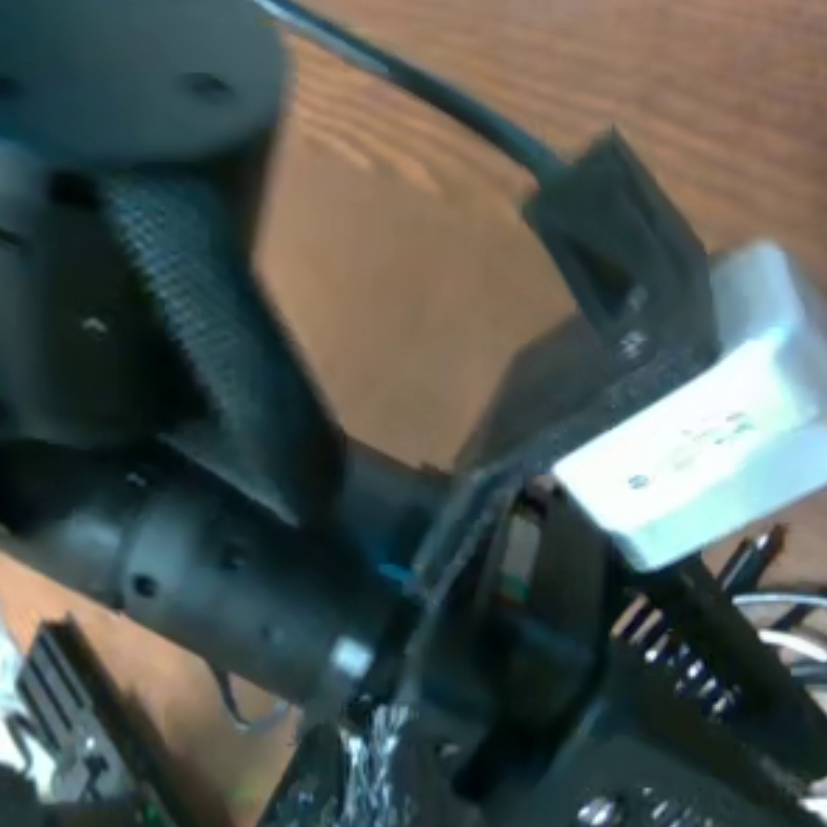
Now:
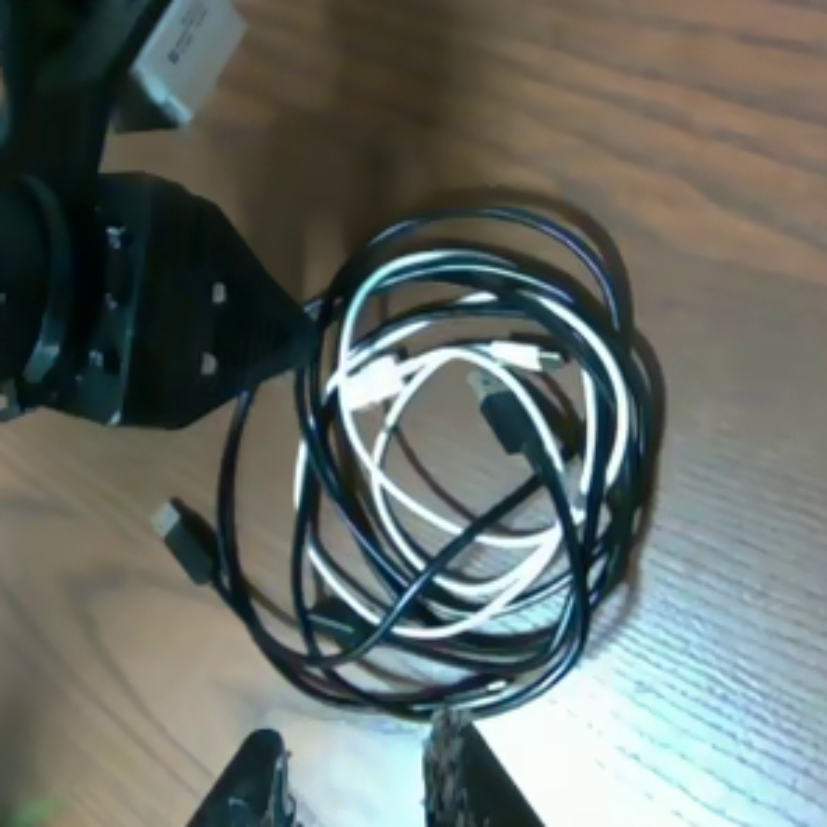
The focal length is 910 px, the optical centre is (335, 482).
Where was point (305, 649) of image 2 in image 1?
hidden
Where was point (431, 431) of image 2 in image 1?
hidden
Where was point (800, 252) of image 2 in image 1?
out of view
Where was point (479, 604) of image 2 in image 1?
hidden
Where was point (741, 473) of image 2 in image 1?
out of view
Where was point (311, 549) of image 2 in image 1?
hidden
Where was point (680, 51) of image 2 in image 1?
out of view
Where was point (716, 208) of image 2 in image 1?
out of view
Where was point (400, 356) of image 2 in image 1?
hidden
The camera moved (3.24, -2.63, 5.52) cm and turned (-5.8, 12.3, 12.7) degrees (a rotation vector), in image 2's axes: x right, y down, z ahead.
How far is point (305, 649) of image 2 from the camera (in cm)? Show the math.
In image 1: hidden, so can't triangulate
Estimated depth: about 35.9 cm
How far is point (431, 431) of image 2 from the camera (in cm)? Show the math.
In image 1: hidden, so can't triangulate
Estimated depth: about 32.5 cm
